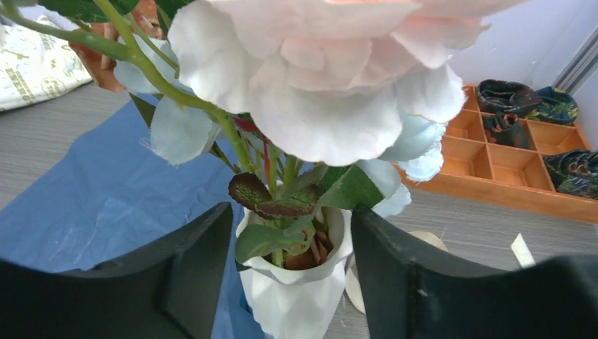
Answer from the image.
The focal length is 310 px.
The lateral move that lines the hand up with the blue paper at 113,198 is 10.8 inches to the left.
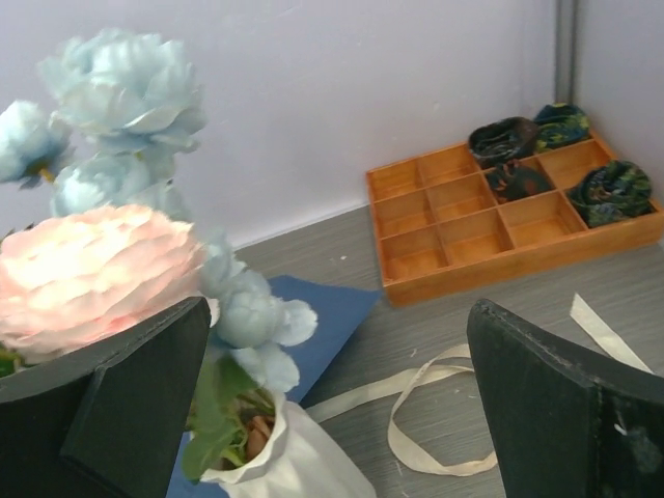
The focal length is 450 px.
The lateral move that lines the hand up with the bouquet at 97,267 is 3.3 inches to the left.
